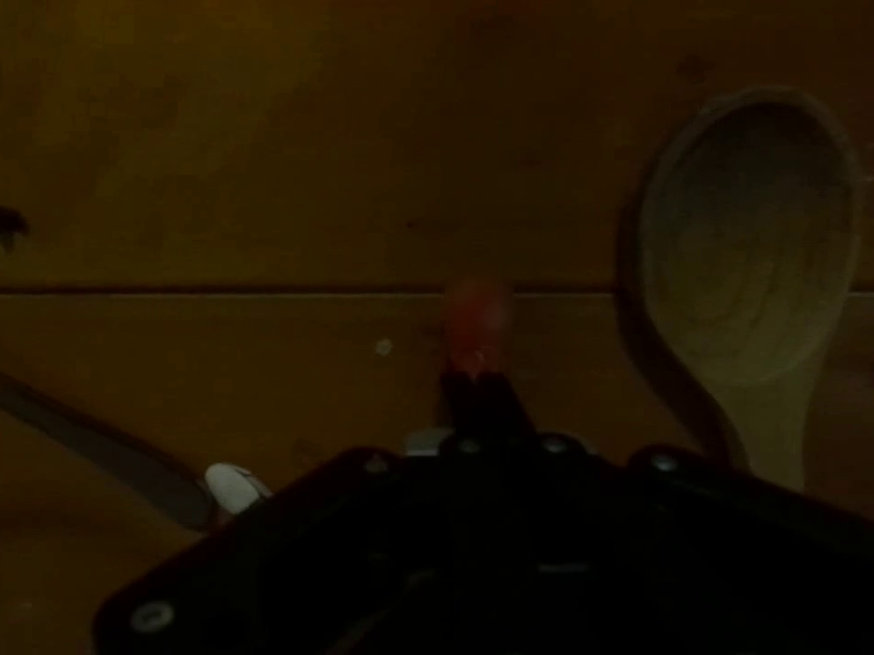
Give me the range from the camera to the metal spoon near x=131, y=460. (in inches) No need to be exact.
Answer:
7 in
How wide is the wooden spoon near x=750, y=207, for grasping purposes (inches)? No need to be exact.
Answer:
2 in
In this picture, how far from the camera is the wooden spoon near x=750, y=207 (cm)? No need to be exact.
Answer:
16 cm
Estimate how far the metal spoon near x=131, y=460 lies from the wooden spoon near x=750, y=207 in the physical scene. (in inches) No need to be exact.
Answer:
7 in
